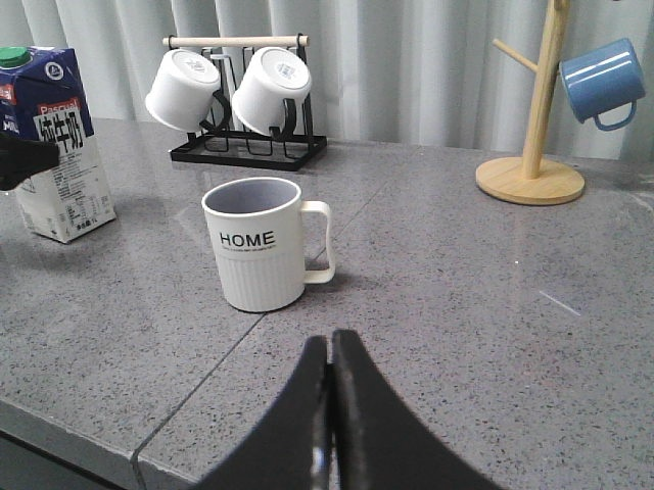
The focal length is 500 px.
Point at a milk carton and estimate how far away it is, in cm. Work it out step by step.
Location: (64, 201)
Endpoints: (25, 48), (74, 238)
Size in the image = √((74 - 25)² + (238 - 48)²) = 196 px
True size ≈ 20.2 cm
Depth = focal length × true size / size in the image = 500 × 20.2 / 196 = 51.5 cm
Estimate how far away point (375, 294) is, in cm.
45.4
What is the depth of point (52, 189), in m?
0.539
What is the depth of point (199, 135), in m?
0.891
